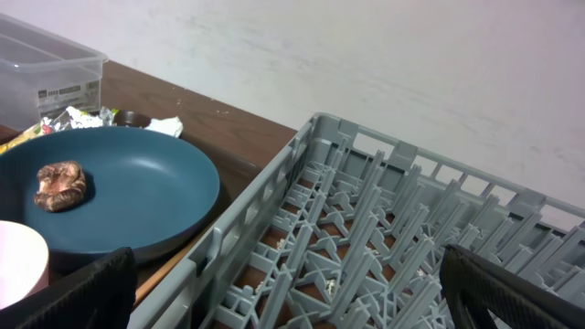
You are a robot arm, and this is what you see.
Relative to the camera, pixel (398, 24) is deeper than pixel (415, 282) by 20cm.
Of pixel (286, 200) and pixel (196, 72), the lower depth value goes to pixel (286, 200).
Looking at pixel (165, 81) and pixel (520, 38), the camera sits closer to pixel (520, 38).
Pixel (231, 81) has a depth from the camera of 64cm.
